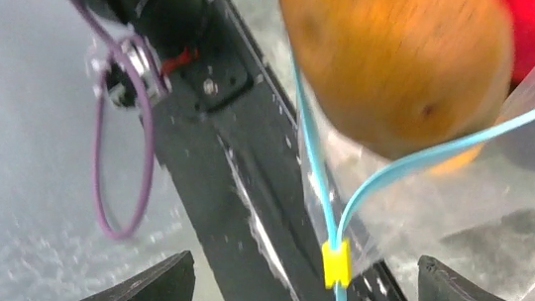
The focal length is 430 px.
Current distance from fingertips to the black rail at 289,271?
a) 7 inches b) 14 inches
a) 7 inches

